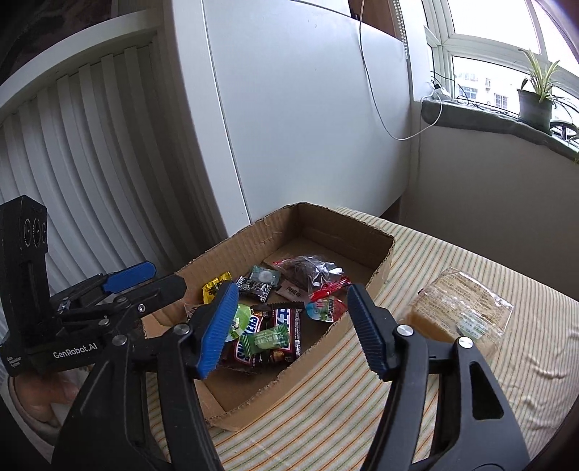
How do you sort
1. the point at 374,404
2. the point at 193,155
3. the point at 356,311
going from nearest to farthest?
the point at 356,311 → the point at 374,404 → the point at 193,155

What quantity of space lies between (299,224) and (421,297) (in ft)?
0.673

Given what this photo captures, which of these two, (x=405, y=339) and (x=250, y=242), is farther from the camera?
(x=250, y=242)

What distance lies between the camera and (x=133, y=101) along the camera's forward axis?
22.5cm

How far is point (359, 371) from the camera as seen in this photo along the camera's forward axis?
0.170m

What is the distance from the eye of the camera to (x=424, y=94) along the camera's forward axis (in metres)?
0.589

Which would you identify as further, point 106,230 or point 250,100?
point 106,230

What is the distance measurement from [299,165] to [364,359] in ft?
0.891

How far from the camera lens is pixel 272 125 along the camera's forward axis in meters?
0.268

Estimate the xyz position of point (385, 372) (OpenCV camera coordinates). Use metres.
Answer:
(0.032, 0.048, 0.058)

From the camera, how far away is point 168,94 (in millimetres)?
218

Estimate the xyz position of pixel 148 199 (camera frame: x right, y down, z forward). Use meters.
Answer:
(-0.226, -0.047, 0.301)

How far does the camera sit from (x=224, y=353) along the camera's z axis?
0.602 ft

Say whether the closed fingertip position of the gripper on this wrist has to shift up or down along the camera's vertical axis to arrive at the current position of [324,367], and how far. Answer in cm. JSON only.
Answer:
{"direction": "down", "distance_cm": 9.4}

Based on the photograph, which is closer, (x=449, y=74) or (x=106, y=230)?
(x=106, y=230)

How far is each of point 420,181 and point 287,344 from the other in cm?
69.8

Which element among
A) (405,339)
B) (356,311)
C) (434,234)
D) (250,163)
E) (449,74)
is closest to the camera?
(405,339)

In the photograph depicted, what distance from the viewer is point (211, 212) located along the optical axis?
0.268 metres

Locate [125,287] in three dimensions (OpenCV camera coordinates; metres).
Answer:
(-0.156, 0.055, 0.163)

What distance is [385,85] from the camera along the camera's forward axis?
418 mm

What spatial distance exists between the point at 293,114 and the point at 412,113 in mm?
505

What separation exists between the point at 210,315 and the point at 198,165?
19.3cm

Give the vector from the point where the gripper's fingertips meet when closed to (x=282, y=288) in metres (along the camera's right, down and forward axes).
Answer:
(-0.011, 0.036, 0.139)

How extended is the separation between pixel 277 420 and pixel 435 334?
166 millimetres

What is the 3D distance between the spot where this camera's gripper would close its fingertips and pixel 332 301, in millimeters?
112

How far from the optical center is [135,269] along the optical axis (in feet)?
0.576

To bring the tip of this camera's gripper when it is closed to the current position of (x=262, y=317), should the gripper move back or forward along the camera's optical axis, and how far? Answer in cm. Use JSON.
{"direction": "forward", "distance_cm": 8.8}
